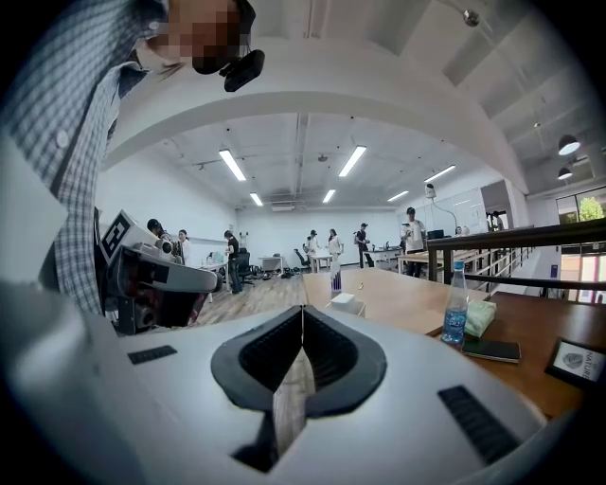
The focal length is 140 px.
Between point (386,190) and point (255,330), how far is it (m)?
Approximately 7.33 m
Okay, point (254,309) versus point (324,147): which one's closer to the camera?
Point (254,309)
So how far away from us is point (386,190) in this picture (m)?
Approximately 5.88 m
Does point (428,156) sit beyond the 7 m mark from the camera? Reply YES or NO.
NO
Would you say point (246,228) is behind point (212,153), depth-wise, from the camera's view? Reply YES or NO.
YES
